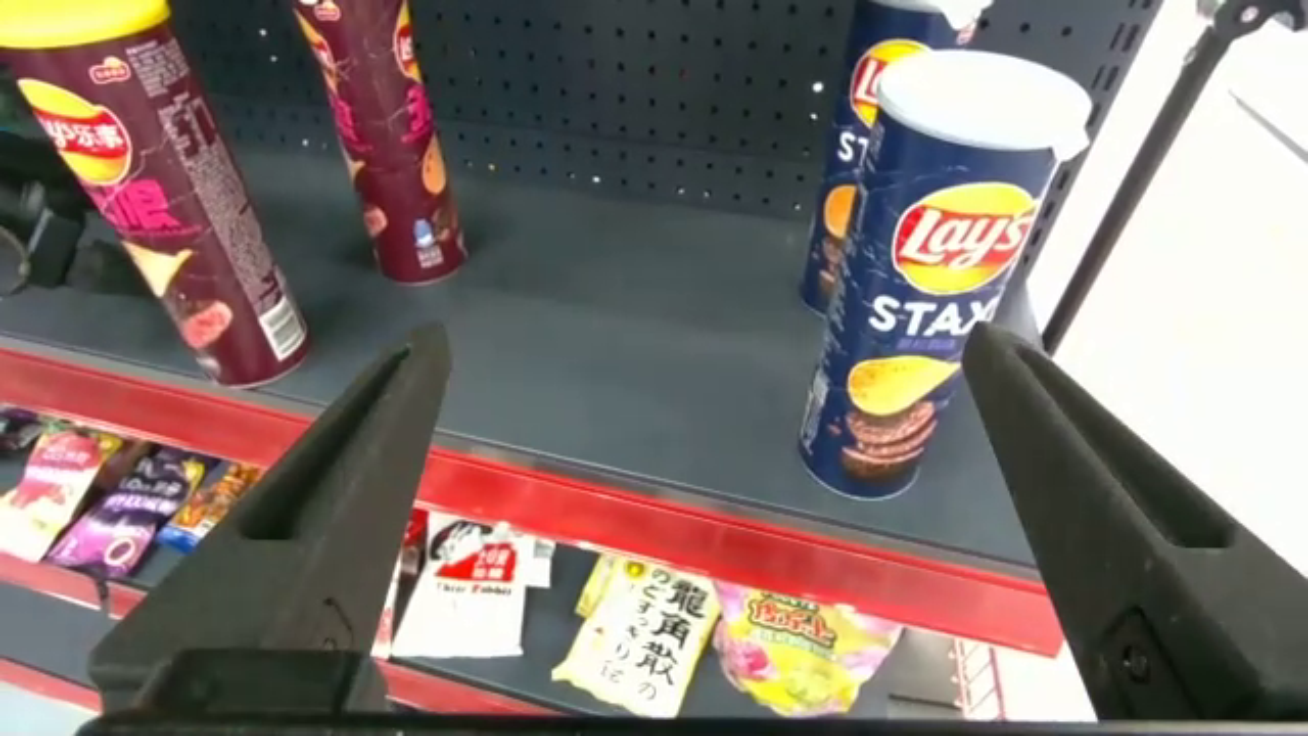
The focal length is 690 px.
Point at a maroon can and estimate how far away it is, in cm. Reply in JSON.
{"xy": [356, 31], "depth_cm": 37.1}
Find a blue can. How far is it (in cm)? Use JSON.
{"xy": [906, 37], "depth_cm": 33.7}
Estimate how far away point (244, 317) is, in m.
0.388
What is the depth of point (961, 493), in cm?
35.3
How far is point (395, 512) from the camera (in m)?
0.100
